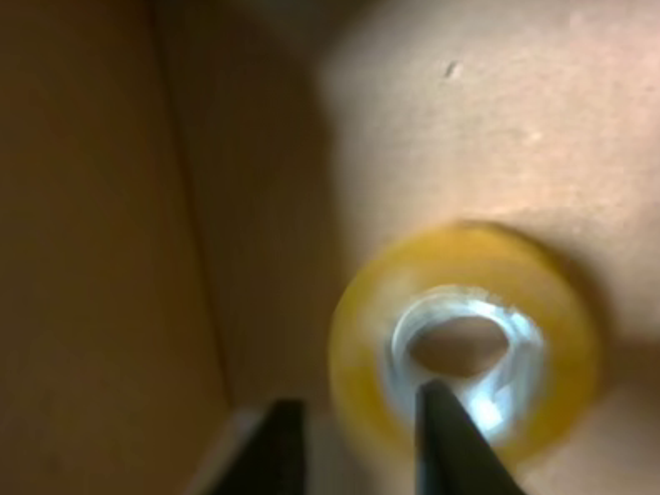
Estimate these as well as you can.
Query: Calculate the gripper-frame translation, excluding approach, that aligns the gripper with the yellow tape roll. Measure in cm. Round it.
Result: right by 3 and up by 2
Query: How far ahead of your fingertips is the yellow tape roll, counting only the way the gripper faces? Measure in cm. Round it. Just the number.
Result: 4
